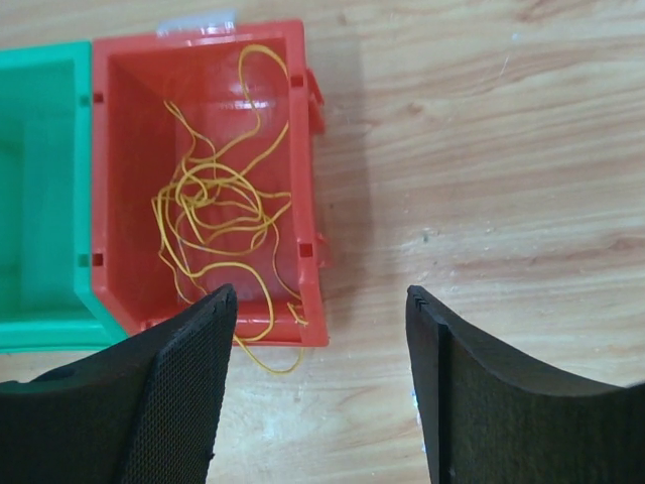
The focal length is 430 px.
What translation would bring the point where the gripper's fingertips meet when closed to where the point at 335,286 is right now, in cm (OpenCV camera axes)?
(0.9, 1.2, 14.5)

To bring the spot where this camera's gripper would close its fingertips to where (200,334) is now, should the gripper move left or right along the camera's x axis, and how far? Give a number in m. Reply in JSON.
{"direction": "left", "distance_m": 0.031}

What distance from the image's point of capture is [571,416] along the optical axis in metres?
0.046

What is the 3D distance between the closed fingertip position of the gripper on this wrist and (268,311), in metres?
0.120

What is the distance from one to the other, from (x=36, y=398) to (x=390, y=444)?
268mm

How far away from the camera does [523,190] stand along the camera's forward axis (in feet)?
0.916

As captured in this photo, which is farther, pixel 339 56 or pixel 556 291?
pixel 339 56

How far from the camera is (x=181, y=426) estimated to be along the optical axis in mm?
98

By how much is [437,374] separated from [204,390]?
60 millimetres

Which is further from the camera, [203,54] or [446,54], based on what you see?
[446,54]

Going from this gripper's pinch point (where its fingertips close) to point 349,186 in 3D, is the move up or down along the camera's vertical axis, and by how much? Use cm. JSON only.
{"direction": "up", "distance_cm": 5.7}

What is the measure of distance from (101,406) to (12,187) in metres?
0.325

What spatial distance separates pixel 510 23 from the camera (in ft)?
0.940

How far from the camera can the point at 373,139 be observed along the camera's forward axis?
0.296m

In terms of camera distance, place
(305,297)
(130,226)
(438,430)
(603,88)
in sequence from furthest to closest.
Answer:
(603,88)
(130,226)
(305,297)
(438,430)

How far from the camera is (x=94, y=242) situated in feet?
0.773

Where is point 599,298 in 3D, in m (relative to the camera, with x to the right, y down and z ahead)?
(0.177, 0.036, 0.268)

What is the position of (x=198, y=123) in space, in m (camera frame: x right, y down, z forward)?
(-0.088, -0.084, 0.310)

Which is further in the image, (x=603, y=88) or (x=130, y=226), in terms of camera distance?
(x=603, y=88)

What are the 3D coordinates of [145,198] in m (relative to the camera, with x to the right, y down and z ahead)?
(-0.108, -0.027, 0.269)

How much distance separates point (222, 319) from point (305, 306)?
0.105 meters

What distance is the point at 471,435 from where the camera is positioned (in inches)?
3.06

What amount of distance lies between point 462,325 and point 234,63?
21.3 cm

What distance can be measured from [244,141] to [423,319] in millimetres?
225

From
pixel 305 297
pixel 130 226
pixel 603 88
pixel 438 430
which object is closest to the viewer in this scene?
pixel 438 430

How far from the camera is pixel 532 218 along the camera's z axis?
27.7cm

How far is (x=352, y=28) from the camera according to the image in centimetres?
30.3
